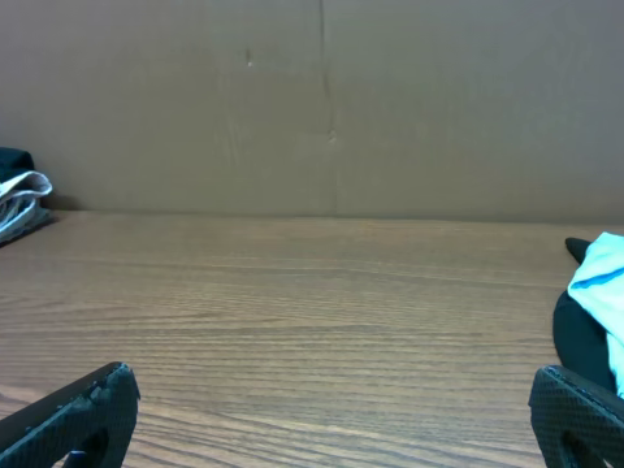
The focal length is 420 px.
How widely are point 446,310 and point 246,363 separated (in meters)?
0.204

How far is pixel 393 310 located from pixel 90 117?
545 mm

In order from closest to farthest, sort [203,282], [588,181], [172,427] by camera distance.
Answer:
[172,427] → [203,282] → [588,181]

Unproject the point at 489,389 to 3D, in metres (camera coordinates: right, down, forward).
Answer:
(0.141, 0.123, 0.327)

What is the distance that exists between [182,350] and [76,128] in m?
0.462

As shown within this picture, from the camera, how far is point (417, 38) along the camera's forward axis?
19.84 inches

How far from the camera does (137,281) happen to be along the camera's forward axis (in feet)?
1.715

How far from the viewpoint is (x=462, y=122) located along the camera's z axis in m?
0.544

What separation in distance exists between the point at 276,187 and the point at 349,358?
34.1 cm

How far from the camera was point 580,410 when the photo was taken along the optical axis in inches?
2.93

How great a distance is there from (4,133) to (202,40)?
402 mm

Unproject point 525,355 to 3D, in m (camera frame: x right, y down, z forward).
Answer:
(0.186, 0.105, 0.356)

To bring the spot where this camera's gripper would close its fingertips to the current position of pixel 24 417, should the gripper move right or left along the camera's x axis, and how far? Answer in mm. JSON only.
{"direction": "left", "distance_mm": 50}

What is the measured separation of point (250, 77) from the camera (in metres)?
0.571

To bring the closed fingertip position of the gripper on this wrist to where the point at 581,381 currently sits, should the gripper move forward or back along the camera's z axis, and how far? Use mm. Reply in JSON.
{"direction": "back", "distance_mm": 17}

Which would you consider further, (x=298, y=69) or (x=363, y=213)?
(x=363, y=213)

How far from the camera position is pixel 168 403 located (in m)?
0.342

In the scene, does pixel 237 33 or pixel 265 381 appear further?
pixel 237 33

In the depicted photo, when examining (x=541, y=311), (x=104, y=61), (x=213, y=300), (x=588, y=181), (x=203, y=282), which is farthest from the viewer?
(x=104, y=61)

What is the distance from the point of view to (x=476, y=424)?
29.9cm

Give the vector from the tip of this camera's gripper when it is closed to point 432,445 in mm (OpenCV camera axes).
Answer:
(79, 112, 194)

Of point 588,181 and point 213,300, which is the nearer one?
point 213,300

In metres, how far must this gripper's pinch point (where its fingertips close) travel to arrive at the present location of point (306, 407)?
0.254

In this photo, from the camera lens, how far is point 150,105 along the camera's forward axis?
625mm

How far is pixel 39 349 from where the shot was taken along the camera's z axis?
1.368 ft

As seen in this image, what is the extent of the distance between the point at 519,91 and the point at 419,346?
0.349 meters

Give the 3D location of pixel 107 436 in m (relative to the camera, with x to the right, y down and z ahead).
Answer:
(-0.041, 0.040, 0.086)
